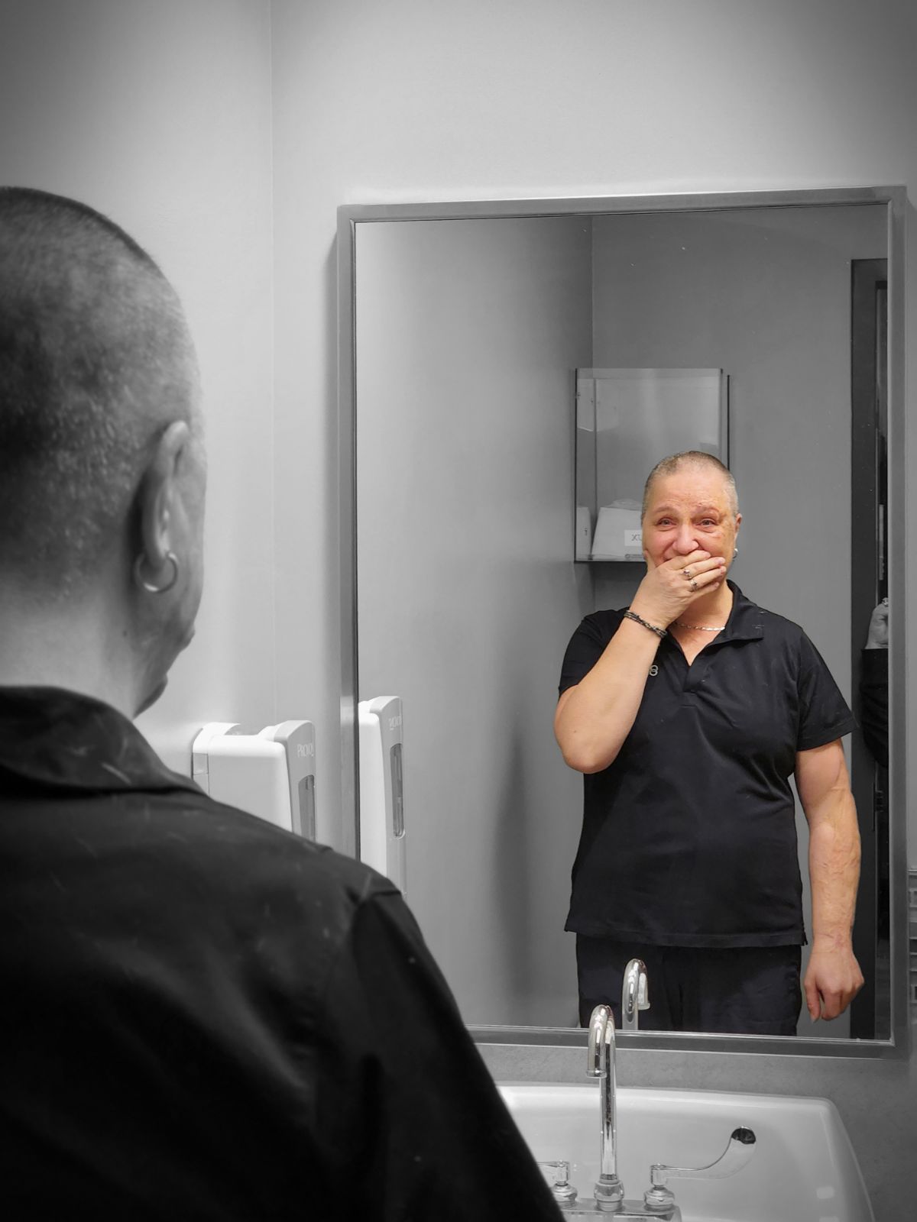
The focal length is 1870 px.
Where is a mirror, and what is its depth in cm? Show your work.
Location: (516, 518)
Endpoints: (535, 1038), (645, 201)
Apparent size = sqrt((645 - 535)^2 + (1038 - 201)^2) = 844 px
Real size: about 91.0 cm
Depth = focal length * real size / apparent size = 1870 * 91.0 / 844 = 201.6 cm
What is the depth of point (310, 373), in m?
2.067
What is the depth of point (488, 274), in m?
2.023
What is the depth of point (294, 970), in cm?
111.8
